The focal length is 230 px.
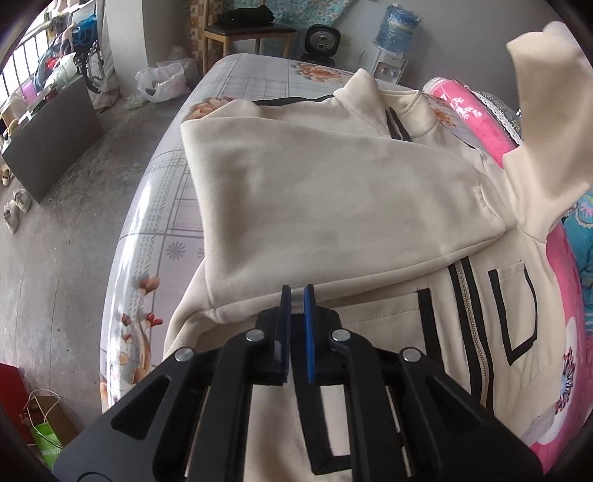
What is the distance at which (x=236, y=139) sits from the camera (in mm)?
191

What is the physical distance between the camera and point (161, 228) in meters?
0.16

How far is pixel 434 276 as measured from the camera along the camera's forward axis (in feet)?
0.58

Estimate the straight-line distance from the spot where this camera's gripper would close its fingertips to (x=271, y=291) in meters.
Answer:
0.02

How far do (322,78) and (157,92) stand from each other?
3.661ft

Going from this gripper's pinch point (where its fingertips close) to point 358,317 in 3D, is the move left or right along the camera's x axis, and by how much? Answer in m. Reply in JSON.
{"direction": "right", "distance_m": 0.042}

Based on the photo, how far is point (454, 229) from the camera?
20.0 centimetres

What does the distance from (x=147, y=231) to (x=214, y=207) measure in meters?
0.06

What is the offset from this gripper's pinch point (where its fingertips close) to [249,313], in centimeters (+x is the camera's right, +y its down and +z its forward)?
(-2.9, 1.2, 0.0)

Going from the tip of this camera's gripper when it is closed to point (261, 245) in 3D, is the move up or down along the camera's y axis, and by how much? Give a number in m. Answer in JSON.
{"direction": "up", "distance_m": 0.029}

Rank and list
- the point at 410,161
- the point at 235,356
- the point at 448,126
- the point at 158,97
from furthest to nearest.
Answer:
the point at 158,97, the point at 448,126, the point at 410,161, the point at 235,356

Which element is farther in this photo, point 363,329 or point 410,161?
point 410,161

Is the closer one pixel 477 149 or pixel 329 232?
pixel 329 232

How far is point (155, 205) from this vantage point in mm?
166

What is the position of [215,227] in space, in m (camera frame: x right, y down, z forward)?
(-0.057, -0.007, 0.150)

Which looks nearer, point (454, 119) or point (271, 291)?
point (271, 291)

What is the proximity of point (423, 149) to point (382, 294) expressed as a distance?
0.20 m

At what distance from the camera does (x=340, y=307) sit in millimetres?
148

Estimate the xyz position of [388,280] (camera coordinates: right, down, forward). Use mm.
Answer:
(67, 33, 160)

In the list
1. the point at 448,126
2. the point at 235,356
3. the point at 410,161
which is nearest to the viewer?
the point at 235,356

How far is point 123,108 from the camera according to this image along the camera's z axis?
0.92m

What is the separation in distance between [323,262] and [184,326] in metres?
0.10

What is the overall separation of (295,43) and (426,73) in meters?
1.15

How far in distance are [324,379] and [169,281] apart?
0.416 feet

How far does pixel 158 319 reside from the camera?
0.13 meters

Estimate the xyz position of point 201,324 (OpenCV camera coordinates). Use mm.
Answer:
(-58, 53, 120)

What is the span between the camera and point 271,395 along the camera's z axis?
115 mm
